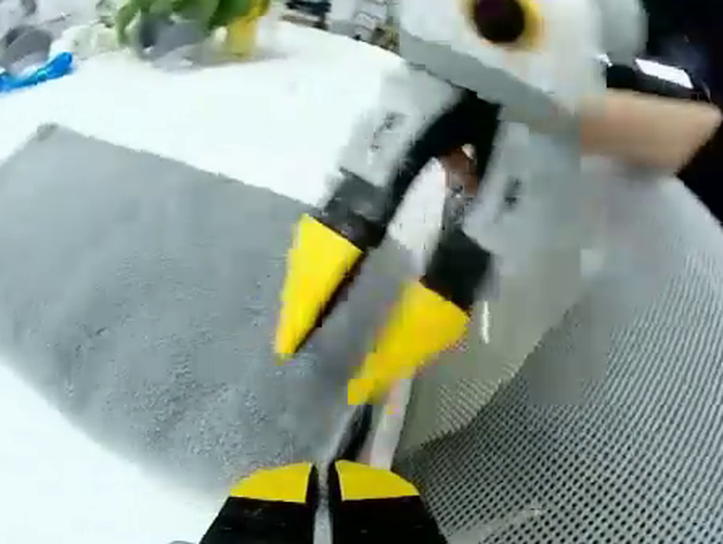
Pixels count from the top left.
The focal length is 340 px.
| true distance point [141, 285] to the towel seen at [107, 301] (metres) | 0.022 |
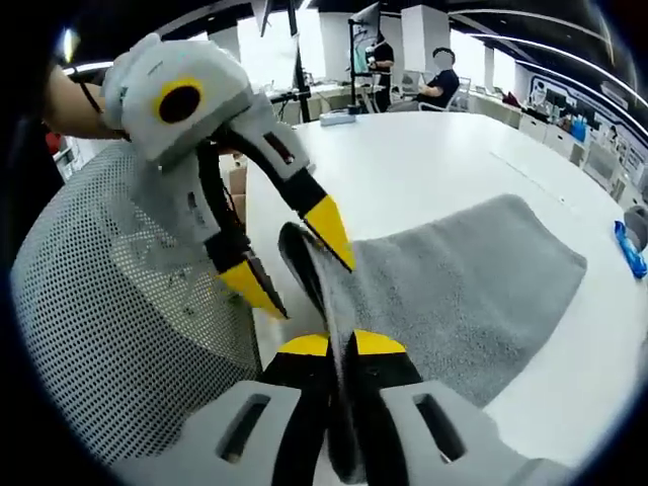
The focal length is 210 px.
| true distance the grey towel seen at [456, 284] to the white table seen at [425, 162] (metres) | 0.275 |
